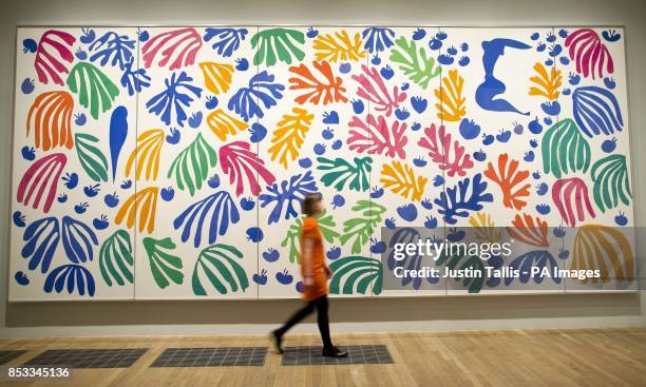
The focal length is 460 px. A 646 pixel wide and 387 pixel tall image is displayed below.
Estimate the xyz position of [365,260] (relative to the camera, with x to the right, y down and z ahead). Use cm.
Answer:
(42, 67, 453)

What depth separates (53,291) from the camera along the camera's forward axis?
14.5ft

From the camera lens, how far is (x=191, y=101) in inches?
179

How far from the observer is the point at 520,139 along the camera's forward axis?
4.64 meters

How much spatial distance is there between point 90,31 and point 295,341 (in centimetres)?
367

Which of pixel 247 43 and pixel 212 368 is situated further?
pixel 247 43

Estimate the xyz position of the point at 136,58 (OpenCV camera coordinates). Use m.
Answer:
(-1.86, -1.35, 4.57)

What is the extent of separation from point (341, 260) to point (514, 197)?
1.86 meters

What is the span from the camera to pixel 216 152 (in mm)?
4531

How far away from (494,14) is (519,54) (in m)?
0.51

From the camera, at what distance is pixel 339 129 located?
15.0 feet

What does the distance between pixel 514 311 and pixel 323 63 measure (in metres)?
3.16

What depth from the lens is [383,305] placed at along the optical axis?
4.56 meters

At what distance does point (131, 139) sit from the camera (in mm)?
4527

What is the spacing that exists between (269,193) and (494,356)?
2477 mm

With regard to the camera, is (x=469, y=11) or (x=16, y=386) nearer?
(x=16, y=386)

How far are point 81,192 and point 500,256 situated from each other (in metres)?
4.20

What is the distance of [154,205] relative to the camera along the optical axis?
449 cm

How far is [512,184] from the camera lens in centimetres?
461

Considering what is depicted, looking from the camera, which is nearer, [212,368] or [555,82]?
[212,368]

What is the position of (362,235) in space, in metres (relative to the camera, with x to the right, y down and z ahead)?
(0.39, 0.42, 4.53)
